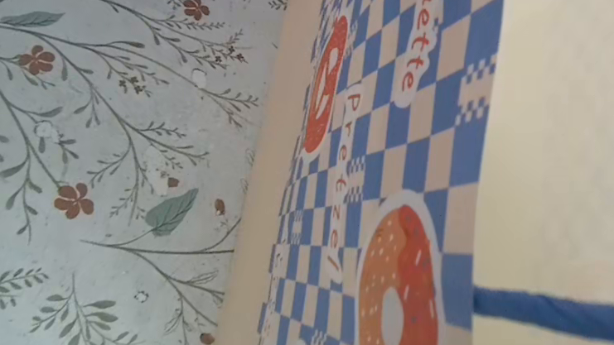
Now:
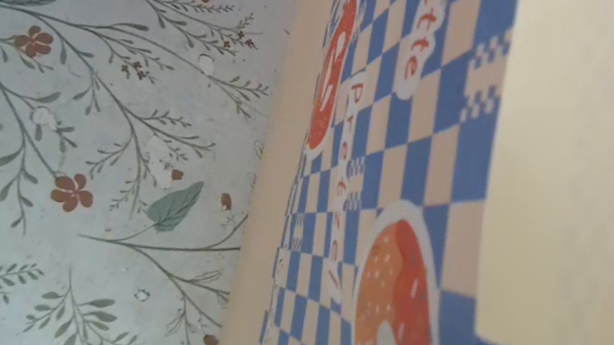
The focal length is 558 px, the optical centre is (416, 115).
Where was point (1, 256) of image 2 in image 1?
[8, 261]
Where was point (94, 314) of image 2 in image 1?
[96, 315]
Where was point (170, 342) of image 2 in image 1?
[168, 341]
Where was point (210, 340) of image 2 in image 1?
[206, 338]
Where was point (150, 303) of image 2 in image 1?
[149, 303]
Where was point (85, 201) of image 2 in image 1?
[87, 208]
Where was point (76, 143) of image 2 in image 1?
[77, 154]
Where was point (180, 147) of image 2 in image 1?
[175, 156]
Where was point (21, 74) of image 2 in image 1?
[25, 91]
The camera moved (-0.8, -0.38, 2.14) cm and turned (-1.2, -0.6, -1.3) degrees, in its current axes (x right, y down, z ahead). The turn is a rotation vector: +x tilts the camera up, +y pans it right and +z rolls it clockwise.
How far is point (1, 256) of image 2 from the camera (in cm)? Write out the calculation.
In image 1: (8, 261)
Lens distortion: small, but non-square pixels can throw off triangulation
Depth by eye ≈ 27.1 cm
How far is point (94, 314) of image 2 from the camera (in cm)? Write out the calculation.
In image 1: (96, 315)
Lens distortion: small, but non-square pixels can throw off triangulation
Depth by eye ≈ 28.4 cm
